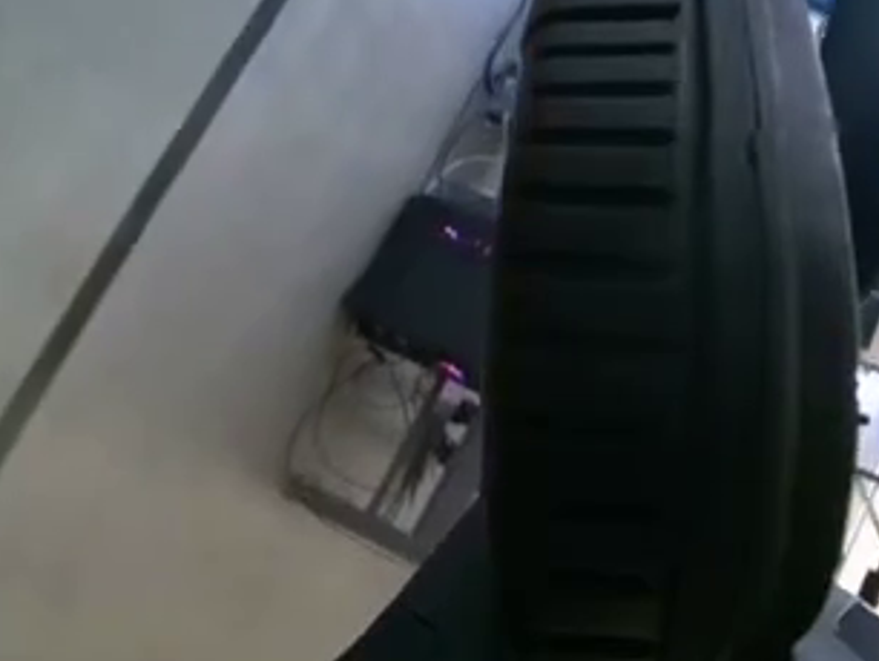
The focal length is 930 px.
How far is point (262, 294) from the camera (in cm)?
253.1
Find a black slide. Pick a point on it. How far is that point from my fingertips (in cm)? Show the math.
Where the fingertips would meet: pixel (608, 531), depth ≈ 10.9 cm
Black slide: pixel (670, 346), depth ≈ 6.6 cm
Ahead = object depth − fingertip depth = 6.6 − 10.9 = -4.3 cm
Right of the fingertips ≈ 0.0 cm
Down from the fingertips ≈ -2.0 cm
Distance = √(ahead² + right² + down²) = √((-4.3)² + 0.0² + (-2.0)²) = 4.7 cm
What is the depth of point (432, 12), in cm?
273.7
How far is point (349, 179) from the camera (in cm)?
270.4
